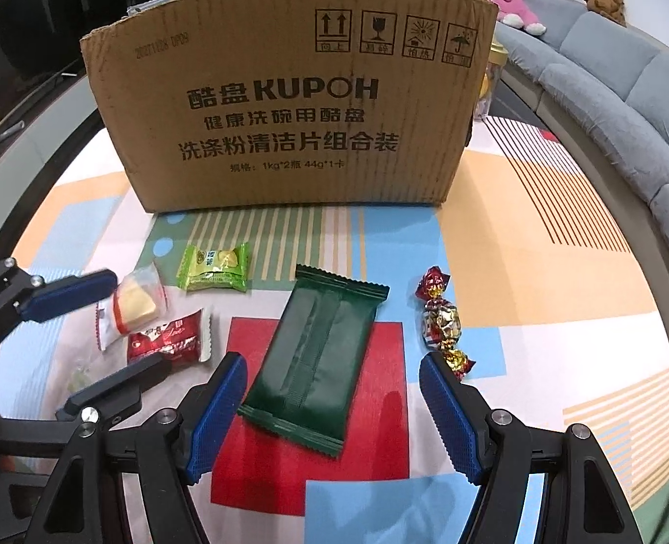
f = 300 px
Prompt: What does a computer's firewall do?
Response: It monitors network traffic and blocks connections that its rules don't allow.

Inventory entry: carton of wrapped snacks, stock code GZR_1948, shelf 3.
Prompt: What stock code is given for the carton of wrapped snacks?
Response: The stock code is GZR_1948.

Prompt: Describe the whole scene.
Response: A black gripper with blue pads reaches over a table with a colourful patterned covering. Several small wrapped snacks and a dark green packet lie in front of a printed cardboard box. A grey-blue sofa is in the background on the right.

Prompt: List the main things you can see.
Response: Cardboard box, wrapped snacks and candies, patterned tabletop, black-and-blue gripper, sofa.

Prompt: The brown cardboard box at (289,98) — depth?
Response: The distance from the camera to the brown cardboard box at (289,98) is 0.141m.

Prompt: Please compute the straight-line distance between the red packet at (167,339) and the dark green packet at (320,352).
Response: In the real scene, the red packet at (167,339) and the dark green packet at (320,352) are separated by 0.081m, point to point.

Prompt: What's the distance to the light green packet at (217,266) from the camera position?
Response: By my estimate, the light green packet at (217,266) is 0.170m from the camera.

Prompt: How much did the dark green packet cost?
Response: Can't tell from the photo.

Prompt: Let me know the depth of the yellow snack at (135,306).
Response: Measured from the camera, the yellow snack at (135,306) is 0.157m away.

